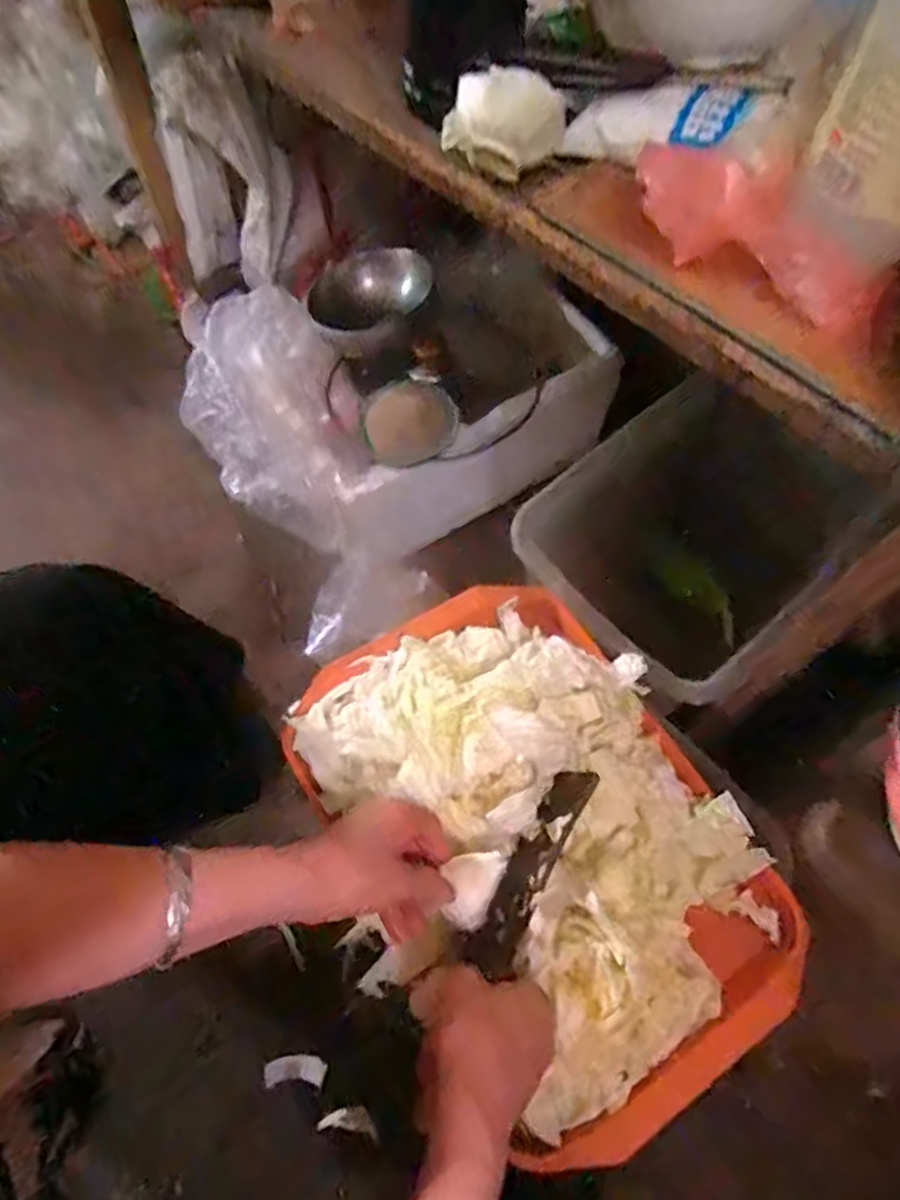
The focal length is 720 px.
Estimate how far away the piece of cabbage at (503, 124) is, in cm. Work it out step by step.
Opposite edges: (441, 127), (566, 127)
True size ≈ 7.8 cm
Size in pixels = 566 − 441 = 125 px
Distance from the camera = focal length × true size ÷ size in pixels = 720 × 7.8 ÷ 125 = 44.9 cm
